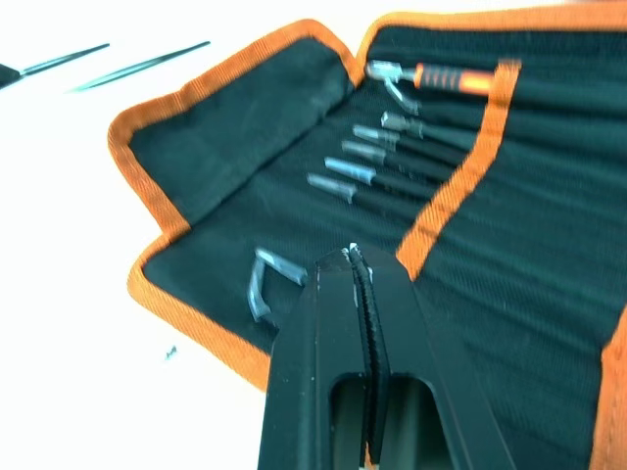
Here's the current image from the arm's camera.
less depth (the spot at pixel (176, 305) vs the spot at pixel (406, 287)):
the spot at pixel (406, 287)
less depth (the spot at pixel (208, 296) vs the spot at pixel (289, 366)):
the spot at pixel (289, 366)
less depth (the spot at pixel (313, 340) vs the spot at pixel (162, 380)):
the spot at pixel (313, 340)
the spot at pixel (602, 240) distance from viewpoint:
13.7 centimetres
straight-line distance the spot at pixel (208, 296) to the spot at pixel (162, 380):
3.3 centimetres
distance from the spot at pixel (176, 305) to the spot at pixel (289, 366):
9.3 centimetres
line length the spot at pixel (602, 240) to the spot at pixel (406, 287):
10.7 centimetres
